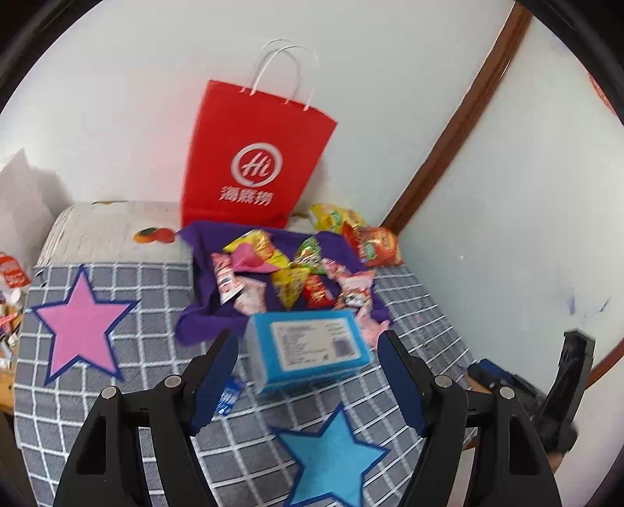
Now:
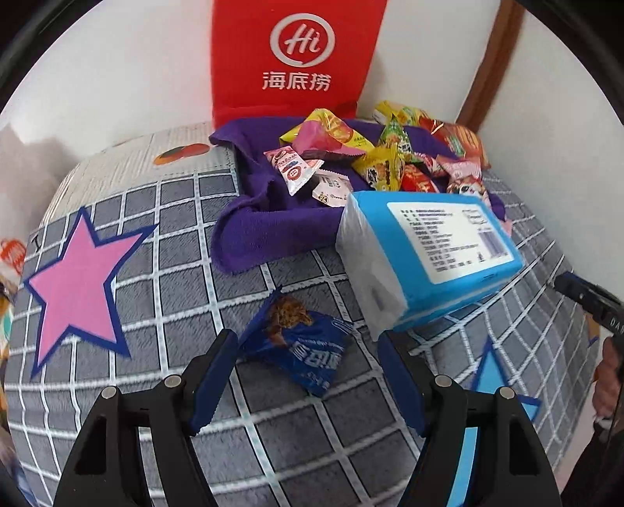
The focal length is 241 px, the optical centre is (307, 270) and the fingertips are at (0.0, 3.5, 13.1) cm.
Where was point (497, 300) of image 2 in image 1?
[354, 379]
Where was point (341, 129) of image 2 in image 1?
[266, 249]
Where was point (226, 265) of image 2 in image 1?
[181, 339]
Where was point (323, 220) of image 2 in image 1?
[237, 325]
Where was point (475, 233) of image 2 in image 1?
[329, 341]
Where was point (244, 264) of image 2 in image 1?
[192, 340]
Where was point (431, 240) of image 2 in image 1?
[290, 348]
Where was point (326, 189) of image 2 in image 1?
[244, 300]
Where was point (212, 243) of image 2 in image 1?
[174, 326]
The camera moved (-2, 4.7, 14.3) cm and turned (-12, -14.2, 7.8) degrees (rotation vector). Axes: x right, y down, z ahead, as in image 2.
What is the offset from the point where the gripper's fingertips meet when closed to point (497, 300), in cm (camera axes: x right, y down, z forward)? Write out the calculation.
Match in image 1: (354, 379)
Lens distortion: too large to triangulate
Depth ≈ 18.7 cm
Right of the camera ≈ 19.2 cm
Down from the camera ≈ 3.0 cm
Offset = (right, down, depth) - fingertips = (19.2, 3.0, 18.7) - (0.0, 3.5, 13.1) = (19.2, -0.5, 5.6) cm
Is that point where the fingertips would close? no
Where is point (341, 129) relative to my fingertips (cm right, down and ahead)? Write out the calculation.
Match in image 1: (266, 249)
Lens distortion: too large to triangulate
Depth ≈ 23.5 cm
Right of the camera ≈ 3.8 cm
Down from the camera ≈ -15.9 cm
Offset = (right, down, depth) - fingertips = (3.8, -15.9, 23.5) - (0.0, 3.5, 13.1) = (3.8, -19.4, 10.4) cm
Is that point where the fingertips would close? no
